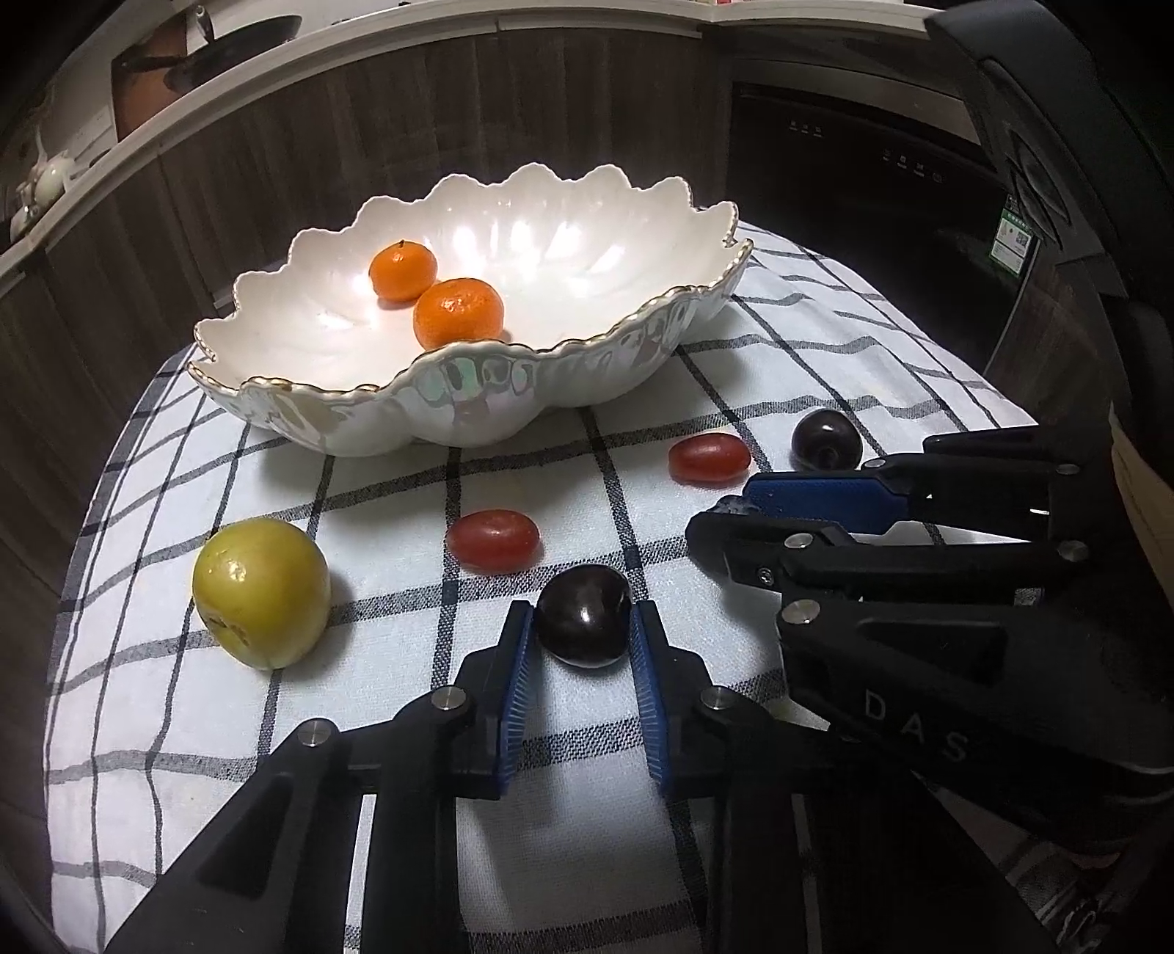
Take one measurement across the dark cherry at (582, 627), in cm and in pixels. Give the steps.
Real span ≈ 2.8 cm
Edges: (582, 563), (582, 668)
Apparent span = 668 − 563 = 105 px
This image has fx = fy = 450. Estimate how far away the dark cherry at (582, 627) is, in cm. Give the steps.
Depth = focal length × real span / apparent span = 450 × 2.8 / 105 = 12.0 cm
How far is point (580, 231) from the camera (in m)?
0.270
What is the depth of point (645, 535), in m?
0.149
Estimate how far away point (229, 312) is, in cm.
58.4
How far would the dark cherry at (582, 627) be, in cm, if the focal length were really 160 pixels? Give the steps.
Depth = focal length × real span / apparent span = 160 × 2.8 / 105 = 4.3 cm
